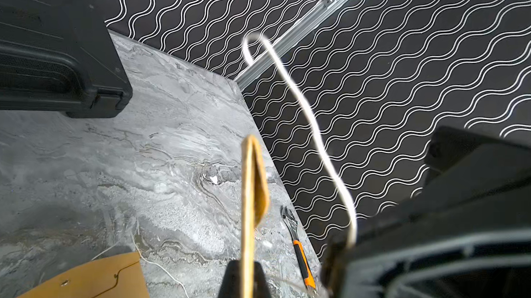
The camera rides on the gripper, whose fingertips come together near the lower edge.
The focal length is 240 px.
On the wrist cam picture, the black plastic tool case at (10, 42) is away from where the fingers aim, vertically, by sixty-two millimetres up.
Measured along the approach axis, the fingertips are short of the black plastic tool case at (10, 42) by one hundred ninety millimetres.
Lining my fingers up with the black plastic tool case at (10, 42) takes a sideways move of two hundred thirty-four millimetres left.
